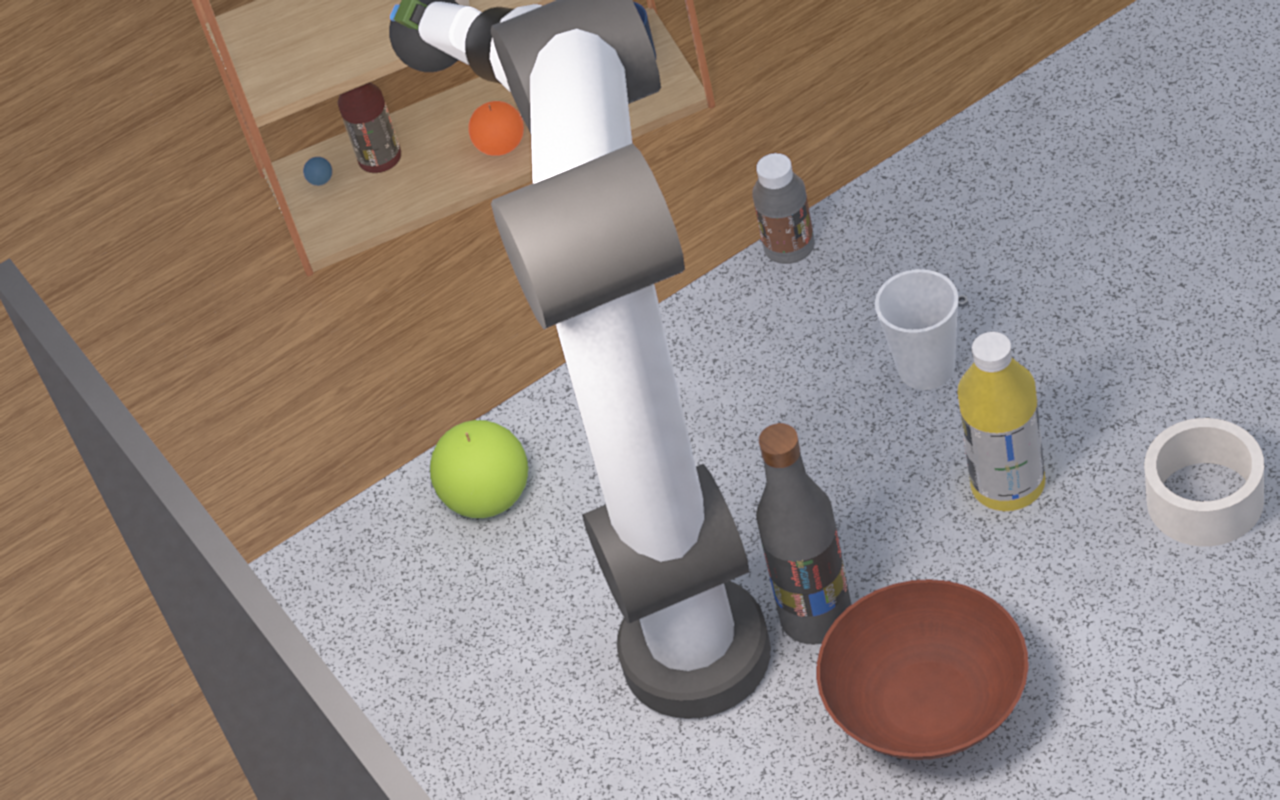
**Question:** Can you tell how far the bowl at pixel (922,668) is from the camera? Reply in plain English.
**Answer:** Its depth is about 7.6 ft.

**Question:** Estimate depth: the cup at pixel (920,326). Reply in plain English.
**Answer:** Looks like 8.2 ft.

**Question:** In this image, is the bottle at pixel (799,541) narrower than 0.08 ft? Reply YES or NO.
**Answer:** NO

